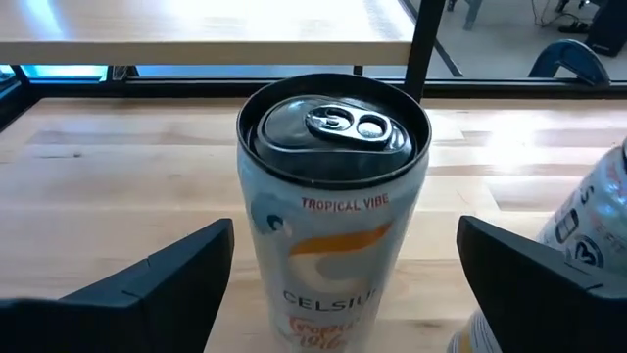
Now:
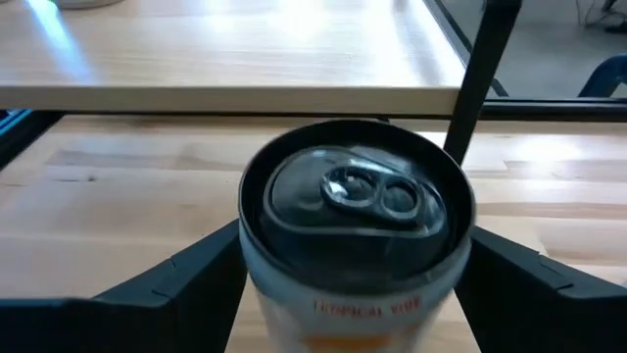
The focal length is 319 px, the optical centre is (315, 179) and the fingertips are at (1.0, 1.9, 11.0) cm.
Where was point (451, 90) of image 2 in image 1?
[405, 44]
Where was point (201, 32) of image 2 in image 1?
[177, 1]
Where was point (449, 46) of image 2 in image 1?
[405, 14]
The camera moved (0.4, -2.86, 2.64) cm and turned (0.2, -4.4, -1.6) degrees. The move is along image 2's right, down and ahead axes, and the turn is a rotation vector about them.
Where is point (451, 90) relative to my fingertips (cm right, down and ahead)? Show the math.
Same point in image 1: (405, 44)
Lens distortion: small
With the camera's turn undone = (405, 44) rotated by (-0.2, 4.4, 1.6) degrees = (436, 45)
Shift in y = 45 - 90 = -45 px
Pixels from centre = 45 - 179 = -134 px
Depth = (focal length × move down - pixels from centre × move ahead) / shift = (319 × (-2.86) - (-134) × 2.64) / (-45) = (-912.34 - (-353.76)) / (-45) = -558.58 / (-45) = 12.4 cm
Right of the camera = (x - centre x) × depth / focal length = (451 - 315) × 12.4 / 319 = 5.3 cm
Down from the camera = (y - centre y) × depth / focal length = (90 - 179) × 12.4 / 319 = -3.5 cm
From the fingertips = (right, down, depth) - fingertips = (5.3, -3.5, 12.4) - (1.0, 1.9, 11.0) = (4.3, -5.4, 1.4) cm
Is that point where the fingertips would close? no
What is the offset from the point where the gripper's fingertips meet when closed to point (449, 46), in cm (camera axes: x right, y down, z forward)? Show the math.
Same point in image 1: (405, 14)
Lens distortion: small
With the camera's turn undone = (405, 14) rotated by (-0.2, 4.4, 1.6) degrees = (437, 14)
Shift in y = 14 - 46 = -32 px
Pixels from centre = 14 - 179 = -165 px
Depth = (focal length × move down - pixels from centre × move ahead) / shift = (319 × (-2.86) - (-165) × 2.64) / (-32) = (-912.34 - (-435.6)) / (-32) = -476.74 / (-32) = 14.9 cm
Right of the camera = (x - centre x) × depth / focal length = (449 - 315) × 14.9 / 319 = 6.3 cm
Down from the camera = (y - centre y) × depth / focal length = (46 - 179) × 14.9 / 319 = -6.2 cm
From the fingertips = (right, down, depth) - fingertips = (6.3, -6.2, 14.9) - (1.0, 1.9, 11.0) = (5.3, -8.1, 3.9) cm
Is that point where the fingertips would close? no
